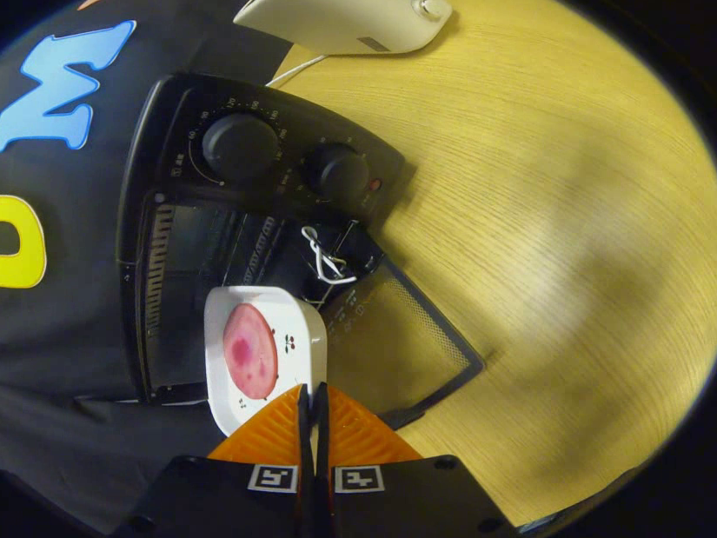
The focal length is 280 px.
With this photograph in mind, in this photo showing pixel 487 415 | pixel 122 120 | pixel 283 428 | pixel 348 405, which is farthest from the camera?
pixel 122 120

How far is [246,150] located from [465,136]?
0.166 meters

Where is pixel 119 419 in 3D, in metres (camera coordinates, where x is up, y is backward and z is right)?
(-0.554, -0.534, -0.742)

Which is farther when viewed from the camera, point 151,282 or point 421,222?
point 421,222

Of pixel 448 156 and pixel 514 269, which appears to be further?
pixel 448 156

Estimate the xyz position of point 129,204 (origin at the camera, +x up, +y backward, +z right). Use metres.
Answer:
(0.038, -0.102, -0.109)

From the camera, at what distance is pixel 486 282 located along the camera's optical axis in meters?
0.184

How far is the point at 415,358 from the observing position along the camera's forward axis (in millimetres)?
174

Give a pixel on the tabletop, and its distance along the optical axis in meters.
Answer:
[541, 216], 0.155 meters

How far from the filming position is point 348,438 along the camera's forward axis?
91 millimetres

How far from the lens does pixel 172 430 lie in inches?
23.23

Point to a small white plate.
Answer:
(302, 320)

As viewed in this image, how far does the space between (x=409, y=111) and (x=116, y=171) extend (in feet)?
1.909

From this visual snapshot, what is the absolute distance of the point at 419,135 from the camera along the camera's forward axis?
0.721 ft

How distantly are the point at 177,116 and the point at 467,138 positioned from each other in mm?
195

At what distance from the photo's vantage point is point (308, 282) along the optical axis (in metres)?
0.237

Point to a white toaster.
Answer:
(359, 6)

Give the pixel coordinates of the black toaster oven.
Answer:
(175, 216)

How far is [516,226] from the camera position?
0.552 ft

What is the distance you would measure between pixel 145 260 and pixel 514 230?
231 millimetres

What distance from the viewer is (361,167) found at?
15.7 cm

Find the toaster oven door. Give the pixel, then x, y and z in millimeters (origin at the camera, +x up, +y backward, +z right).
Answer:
(402,347), at (-59, -183, 31)
